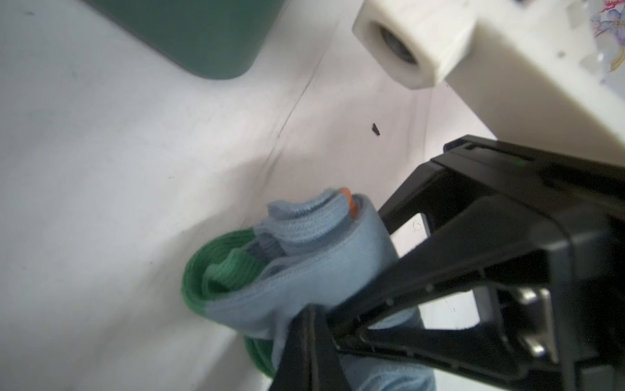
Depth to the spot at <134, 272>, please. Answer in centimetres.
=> 8.2 centimetres.
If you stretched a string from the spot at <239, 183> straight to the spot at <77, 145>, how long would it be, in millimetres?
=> 59 millimetres
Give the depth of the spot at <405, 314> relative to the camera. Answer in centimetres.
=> Its depth is about 9.2 centimetres.
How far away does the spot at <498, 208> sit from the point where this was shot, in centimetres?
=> Roughly 6.7 centimetres.
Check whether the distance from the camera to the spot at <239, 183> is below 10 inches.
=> yes
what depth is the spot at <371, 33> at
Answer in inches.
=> It's roughly 3.0 inches from the lens.
